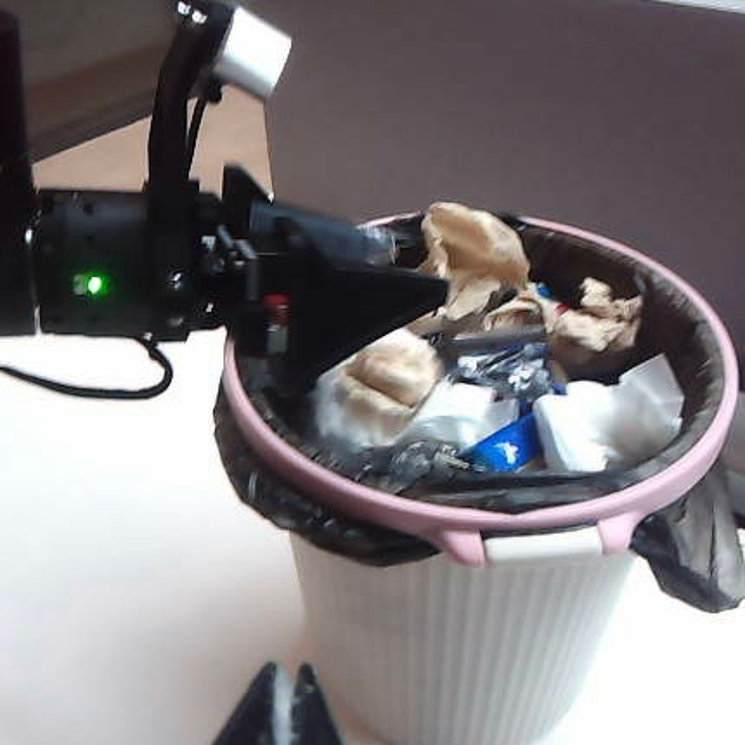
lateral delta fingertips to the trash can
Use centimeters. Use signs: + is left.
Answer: -5.3
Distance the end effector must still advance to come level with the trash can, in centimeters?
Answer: 19.5
